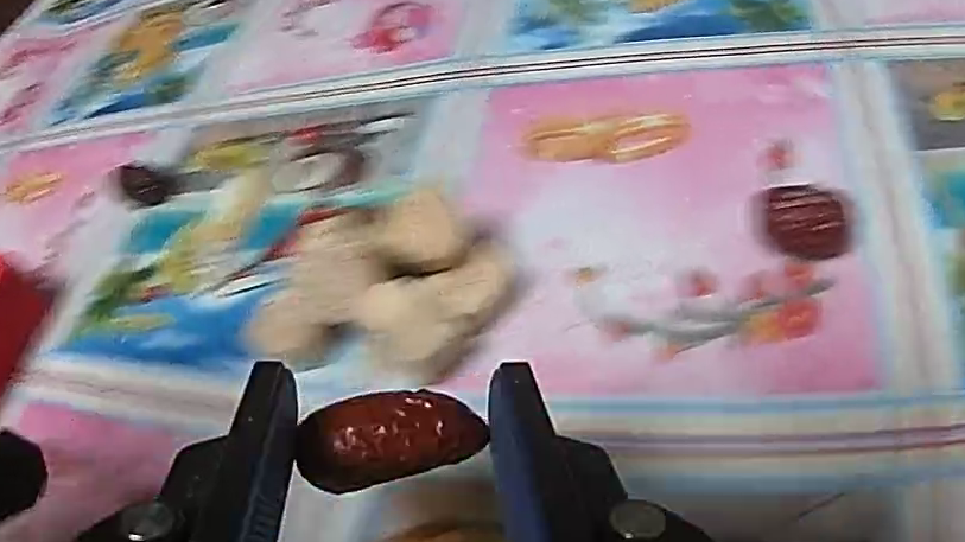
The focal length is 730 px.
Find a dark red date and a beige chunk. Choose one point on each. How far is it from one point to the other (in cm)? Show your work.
Dark red date: at (376, 438), depth ≈ 11.5 cm
Beige chunk: at (423, 234), depth ≈ 19.1 cm
Difference across the image ≈ 3.1 cm
Depth difference = 19.1 − 11.5 = 7.6 cm
Total distance = √(difference across the image² + depth difference²) = √(3.1² + 7.6²) = 8.2 cm
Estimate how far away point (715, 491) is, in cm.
13.9
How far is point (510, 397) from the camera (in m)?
0.109
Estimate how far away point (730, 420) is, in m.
0.149
